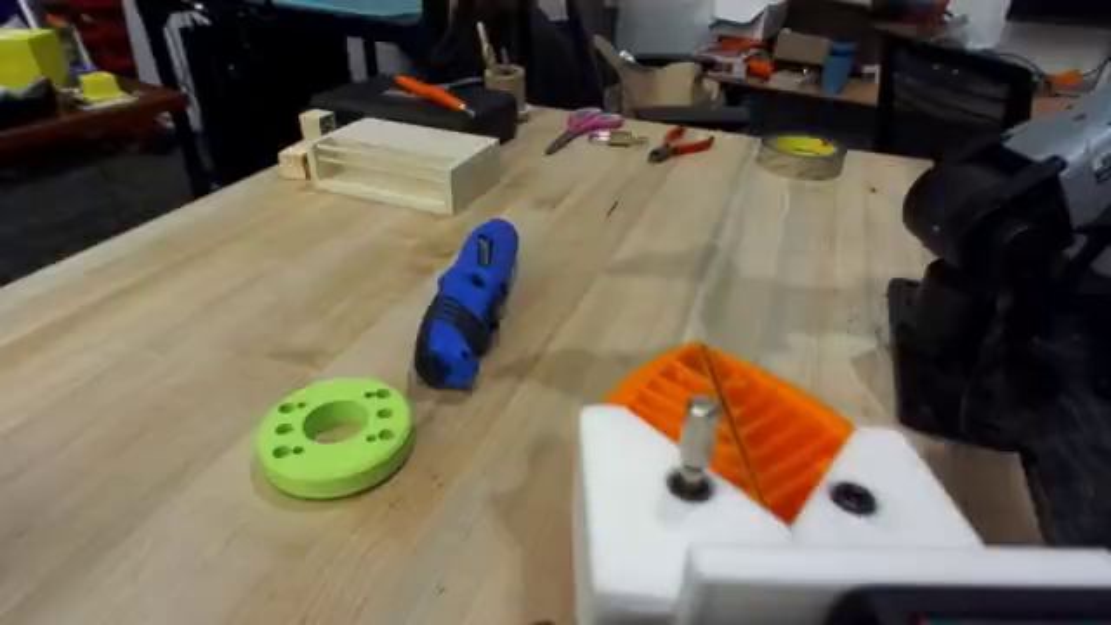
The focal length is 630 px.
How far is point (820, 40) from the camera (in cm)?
195.9
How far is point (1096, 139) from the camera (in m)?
0.37
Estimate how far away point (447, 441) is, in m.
0.39
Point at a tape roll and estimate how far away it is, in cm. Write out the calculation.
Location: (804, 157)
Edge pixels: (761, 151), (842, 162)
Size in pixels = sqrt((842 - 761)^2 + (162 - 151)^2) = 82 px
True size: about 9.8 cm
Distance = focal length * true size / size in pixels = 630 * 9.8 / 82 = 75.3 cm
